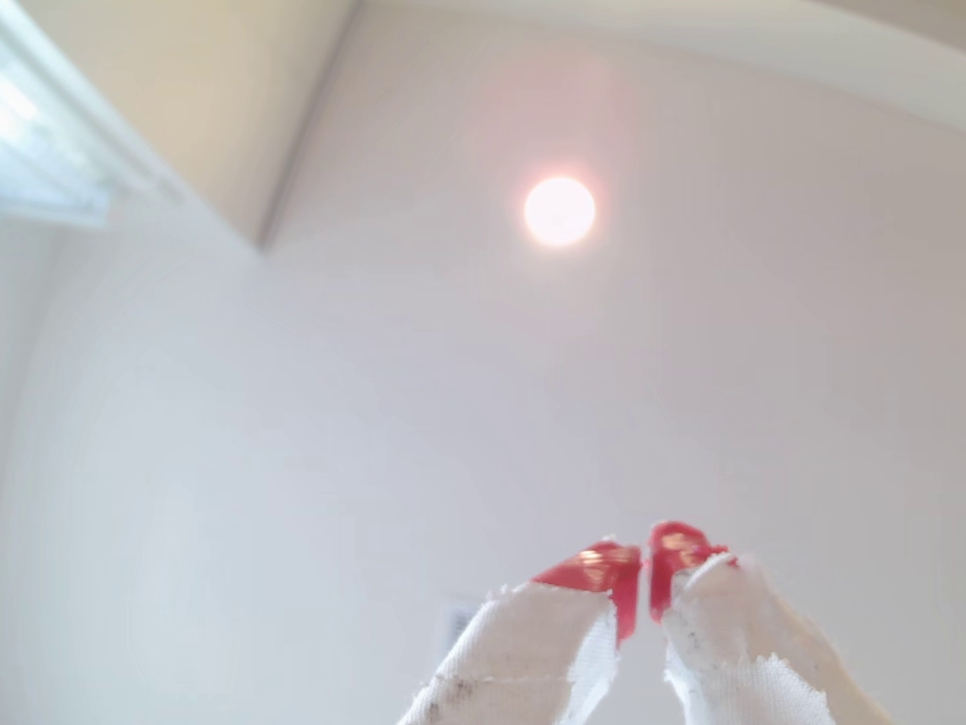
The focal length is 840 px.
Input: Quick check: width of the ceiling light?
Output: 2.7 inches.
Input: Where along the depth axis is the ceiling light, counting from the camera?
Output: 30.4 inches.
